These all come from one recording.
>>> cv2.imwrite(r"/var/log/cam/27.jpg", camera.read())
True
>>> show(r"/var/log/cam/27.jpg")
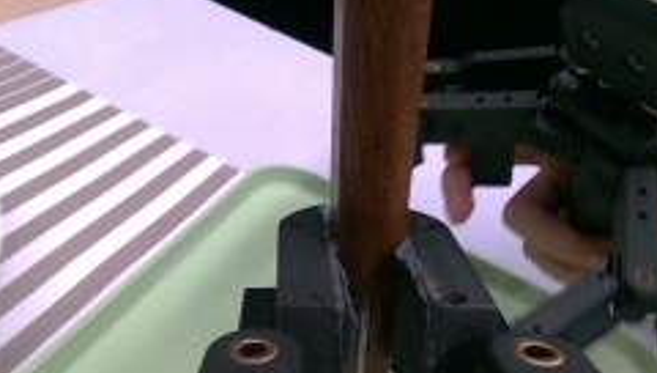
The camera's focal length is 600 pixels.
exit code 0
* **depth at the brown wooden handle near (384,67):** 8 cm
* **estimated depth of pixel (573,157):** 23 cm
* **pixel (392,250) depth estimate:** 9 cm
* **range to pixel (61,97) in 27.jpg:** 39 cm
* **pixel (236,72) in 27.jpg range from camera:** 48 cm
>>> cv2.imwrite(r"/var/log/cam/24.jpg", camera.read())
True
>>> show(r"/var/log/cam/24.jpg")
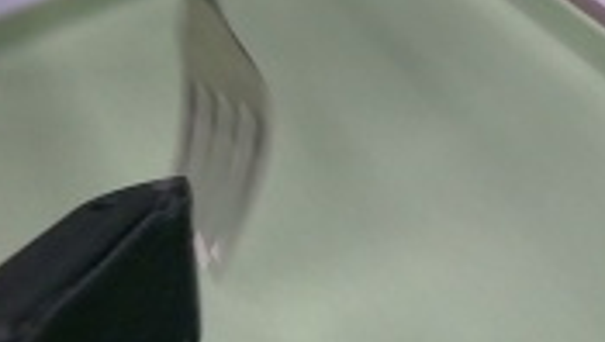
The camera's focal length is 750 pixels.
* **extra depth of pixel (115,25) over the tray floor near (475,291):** 11 cm
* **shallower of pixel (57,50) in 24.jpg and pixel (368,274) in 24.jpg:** pixel (368,274) in 24.jpg
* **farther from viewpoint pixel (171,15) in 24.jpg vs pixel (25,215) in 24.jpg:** pixel (171,15) in 24.jpg
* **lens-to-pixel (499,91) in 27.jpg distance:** 25 cm
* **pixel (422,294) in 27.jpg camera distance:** 8 cm
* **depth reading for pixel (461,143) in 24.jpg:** 22 cm
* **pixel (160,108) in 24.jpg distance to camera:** 27 cm
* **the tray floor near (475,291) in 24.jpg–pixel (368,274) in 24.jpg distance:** 3 cm
